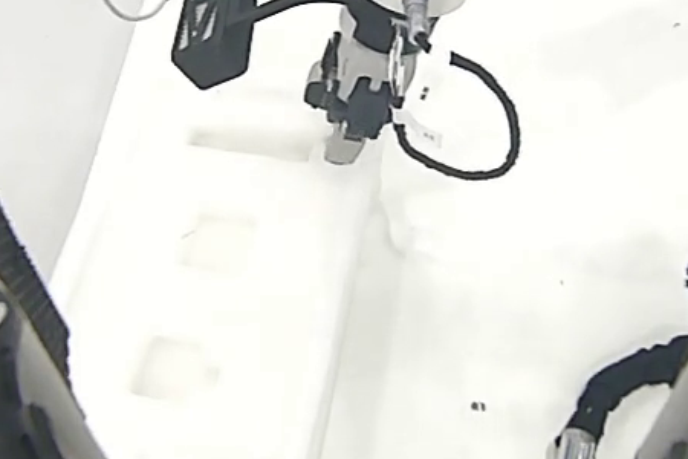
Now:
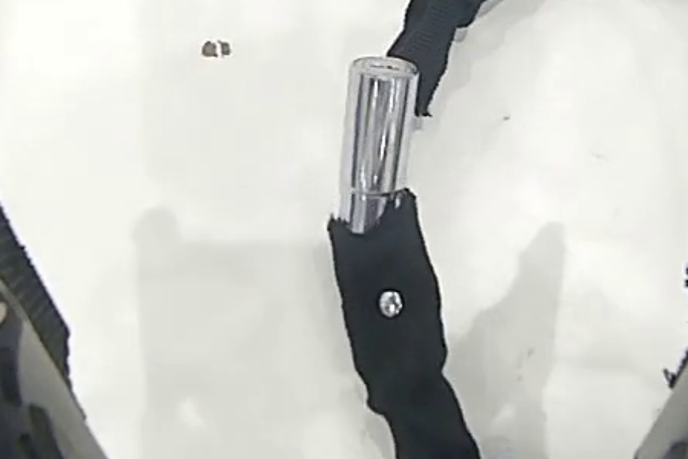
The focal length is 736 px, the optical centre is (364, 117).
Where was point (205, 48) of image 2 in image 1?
[473, 407]
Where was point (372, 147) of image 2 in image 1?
out of view
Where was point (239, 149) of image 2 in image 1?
out of view
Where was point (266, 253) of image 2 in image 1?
out of view
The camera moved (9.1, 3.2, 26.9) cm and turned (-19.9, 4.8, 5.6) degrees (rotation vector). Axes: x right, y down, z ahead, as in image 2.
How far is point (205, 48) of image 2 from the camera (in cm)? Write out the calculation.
Match in image 1: (473, 407)
Lens distortion: small
Without the rotation = (473, 407) rotated by (19.9, -4.8, -5.6) degrees = (419, 129)
Disparity in x = 419 - 205 = 214 px
Pixels from centre = 419 - 364 = 55 px
Depth = (focal length · move right - pixels from centre · move ahead) / disparity = (736 · 9.1 - 55 · 26.9) / 214 = (6697.6 - 1479.5) / 214 = 5218.1 / 214 = 24.4 cm
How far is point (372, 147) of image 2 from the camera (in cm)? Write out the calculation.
Match in image 1: out of view, so can't triangulate
Depth by eye ≈ 19.8 cm
